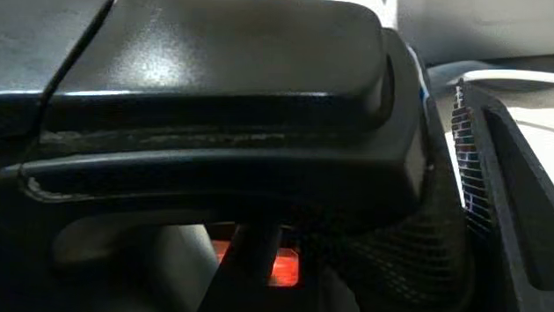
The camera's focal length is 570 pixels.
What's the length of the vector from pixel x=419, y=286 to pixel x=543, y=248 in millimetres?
19 millimeters
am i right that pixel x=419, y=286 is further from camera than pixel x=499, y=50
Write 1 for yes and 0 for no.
0
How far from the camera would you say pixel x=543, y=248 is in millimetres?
79 millimeters
